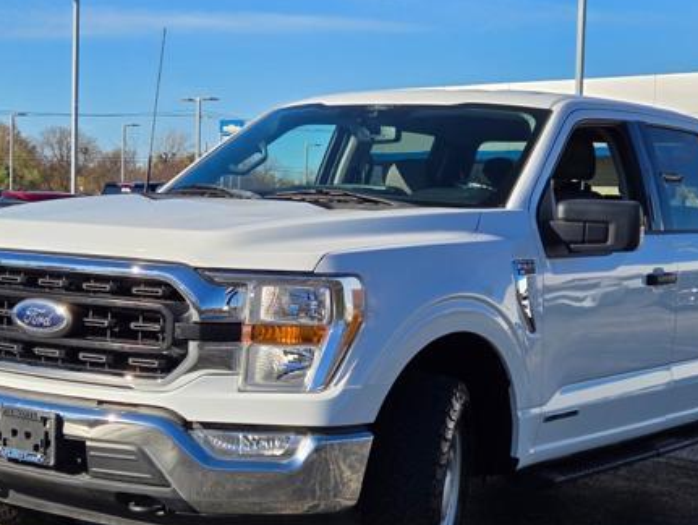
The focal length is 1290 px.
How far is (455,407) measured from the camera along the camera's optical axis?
14.6ft

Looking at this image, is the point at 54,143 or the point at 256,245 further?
the point at 54,143

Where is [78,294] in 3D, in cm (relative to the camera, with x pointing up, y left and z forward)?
(-10, 88, 422)

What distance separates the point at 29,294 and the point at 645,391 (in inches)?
110

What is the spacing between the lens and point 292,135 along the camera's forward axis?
6.06m

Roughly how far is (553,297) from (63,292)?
6.23 ft

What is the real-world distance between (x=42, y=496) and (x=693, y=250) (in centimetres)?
332

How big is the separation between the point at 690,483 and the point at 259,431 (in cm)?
391

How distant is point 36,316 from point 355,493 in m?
1.21

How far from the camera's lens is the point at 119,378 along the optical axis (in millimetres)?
4146

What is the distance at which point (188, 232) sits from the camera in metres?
4.15

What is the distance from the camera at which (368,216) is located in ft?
15.0

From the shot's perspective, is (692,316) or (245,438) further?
(692,316)

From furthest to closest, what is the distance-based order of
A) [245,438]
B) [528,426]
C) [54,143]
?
[54,143] > [528,426] > [245,438]

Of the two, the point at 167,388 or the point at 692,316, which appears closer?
the point at 167,388

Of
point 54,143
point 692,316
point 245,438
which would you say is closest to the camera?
point 245,438

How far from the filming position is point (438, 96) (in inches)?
234

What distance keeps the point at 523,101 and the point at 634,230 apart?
953 millimetres

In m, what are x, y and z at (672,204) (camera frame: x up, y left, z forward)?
(0.28, -1.57, 6.24)

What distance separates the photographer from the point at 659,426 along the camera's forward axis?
594 cm

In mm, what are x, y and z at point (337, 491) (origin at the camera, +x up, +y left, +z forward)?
(-725, 36, 4062)

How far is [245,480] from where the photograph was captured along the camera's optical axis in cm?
399

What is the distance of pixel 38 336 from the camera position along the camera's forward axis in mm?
4278
